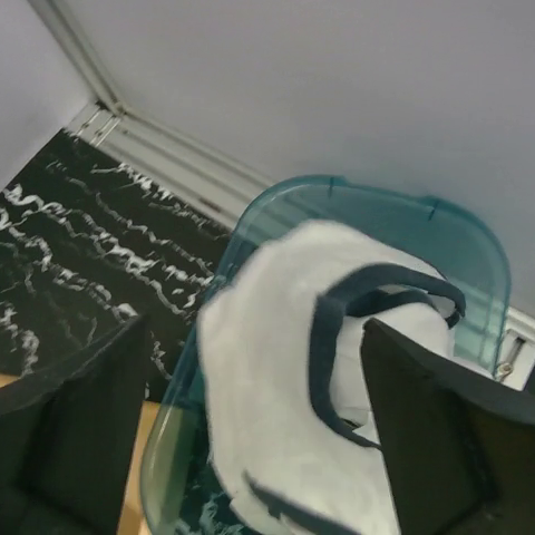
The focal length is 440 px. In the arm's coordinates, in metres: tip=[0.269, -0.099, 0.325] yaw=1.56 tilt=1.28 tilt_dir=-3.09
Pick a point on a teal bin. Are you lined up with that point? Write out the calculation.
Teal bin: pixel (456, 241)
Going straight down, the gripper lands at: (322, 412)
Offset right in the picture ≈ 0.136 m
Offset up in the picture ≈ 0.141 m
Picture right, in the arm's axes = (cos(yaw), sin(yaw)) = (cos(1.56), sin(1.56)) = (0.011, 1.000)
Picture up, in the arm's axes = (-sin(yaw), cos(yaw)) = (-1.000, 0.011)
Move = offset right · picture right + offset up · picture up = 0.136 · (0.011, 1.000) + 0.141 · (-1.000, 0.011) = (-0.140, 0.138) m
Goal = tip + move = (0.269, -0.099) + (-0.140, 0.138) = (0.129, 0.039) m
Distance to move = √((-0.140)² + 0.138²) = 0.197 m
Lined up (within 0.02 m)? 0.197 ≥ 0.02, so no
